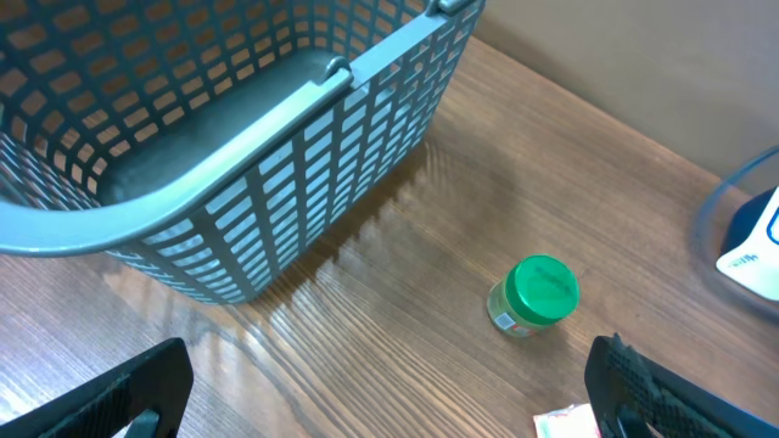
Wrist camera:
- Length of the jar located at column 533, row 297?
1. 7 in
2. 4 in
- 2. 4 in
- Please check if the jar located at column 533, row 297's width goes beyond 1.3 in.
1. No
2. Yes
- 2. Yes
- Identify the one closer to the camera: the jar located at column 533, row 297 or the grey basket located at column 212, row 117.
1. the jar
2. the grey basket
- 1. the jar
